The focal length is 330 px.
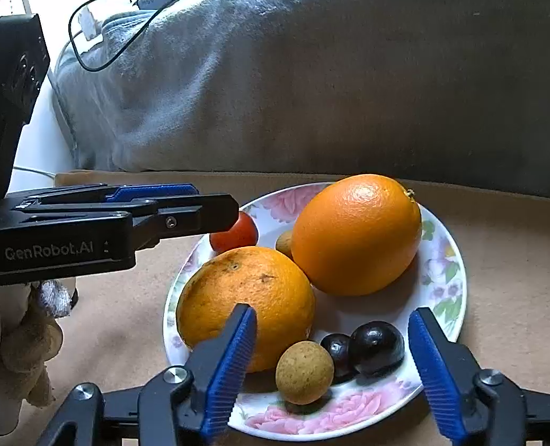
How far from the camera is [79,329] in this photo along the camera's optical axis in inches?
9.77

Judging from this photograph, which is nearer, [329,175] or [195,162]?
[329,175]

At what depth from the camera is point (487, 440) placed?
4.4 centimetres

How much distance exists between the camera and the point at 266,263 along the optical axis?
16.1 centimetres

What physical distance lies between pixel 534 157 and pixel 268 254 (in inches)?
7.34

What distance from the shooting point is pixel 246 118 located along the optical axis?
0.25 meters

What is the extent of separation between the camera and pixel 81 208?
0.377ft

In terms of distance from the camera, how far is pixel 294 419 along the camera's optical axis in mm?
128

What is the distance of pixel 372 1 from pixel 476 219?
0.16 metres

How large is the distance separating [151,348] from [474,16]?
0.981ft

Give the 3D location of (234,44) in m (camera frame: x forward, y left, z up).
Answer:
(0.214, 0.034, 0.131)

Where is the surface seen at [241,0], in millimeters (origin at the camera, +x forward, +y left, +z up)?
(195, 31, 159)

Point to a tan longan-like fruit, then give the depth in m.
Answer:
[305,372], 0.130 m

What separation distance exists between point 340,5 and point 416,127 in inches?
3.82

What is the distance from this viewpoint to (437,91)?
0.18m

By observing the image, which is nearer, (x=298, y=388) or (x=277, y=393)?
(x=298, y=388)

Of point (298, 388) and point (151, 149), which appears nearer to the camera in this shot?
point (298, 388)

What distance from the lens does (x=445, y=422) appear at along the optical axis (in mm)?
63
